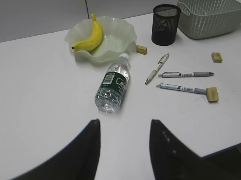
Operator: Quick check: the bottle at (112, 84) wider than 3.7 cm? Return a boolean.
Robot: True
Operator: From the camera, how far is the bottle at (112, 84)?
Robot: 41.7 cm
